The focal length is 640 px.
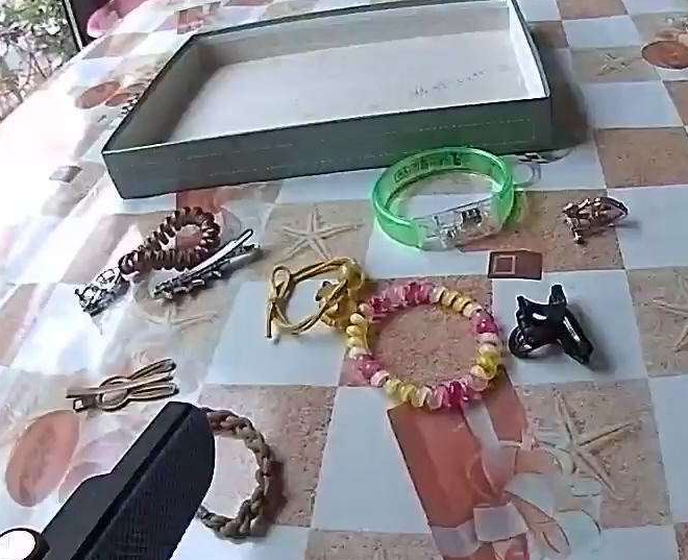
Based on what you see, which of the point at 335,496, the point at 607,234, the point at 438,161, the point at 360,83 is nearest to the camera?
the point at 335,496

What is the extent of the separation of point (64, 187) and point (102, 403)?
0.733 feet

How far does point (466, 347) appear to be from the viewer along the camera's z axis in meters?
0.269

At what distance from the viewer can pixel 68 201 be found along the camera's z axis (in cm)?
43.2

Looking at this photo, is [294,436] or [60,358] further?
[60,358]

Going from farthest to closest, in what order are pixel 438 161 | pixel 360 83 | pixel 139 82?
pixel 139 82
pixel 360 83
pixel 438 161

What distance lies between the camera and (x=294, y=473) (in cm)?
24.0

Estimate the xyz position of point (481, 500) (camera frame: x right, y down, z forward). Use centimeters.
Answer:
(4.6, 7.9, 21.5)

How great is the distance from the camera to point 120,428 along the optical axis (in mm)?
274

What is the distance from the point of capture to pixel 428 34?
1.707ft

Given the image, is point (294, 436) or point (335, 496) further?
point (294, 436)

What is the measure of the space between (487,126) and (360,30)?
0.225 meters

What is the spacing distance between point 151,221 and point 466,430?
0.245 meters

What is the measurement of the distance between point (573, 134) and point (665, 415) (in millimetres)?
213

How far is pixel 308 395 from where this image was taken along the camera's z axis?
0.875 feet

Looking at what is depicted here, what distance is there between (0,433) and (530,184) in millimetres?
314

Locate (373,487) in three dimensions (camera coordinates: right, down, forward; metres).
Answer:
(0.009, 0.076, 0.228)

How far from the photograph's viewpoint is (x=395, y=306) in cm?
29.3

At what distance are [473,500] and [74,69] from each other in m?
0.600

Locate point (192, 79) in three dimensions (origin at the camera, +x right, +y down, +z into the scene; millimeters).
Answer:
(-137, -169, 530)

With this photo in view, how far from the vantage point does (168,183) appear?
0.406m

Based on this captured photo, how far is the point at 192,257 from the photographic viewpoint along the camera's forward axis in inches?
13.48

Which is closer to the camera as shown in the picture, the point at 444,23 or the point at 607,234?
the point at 607,234
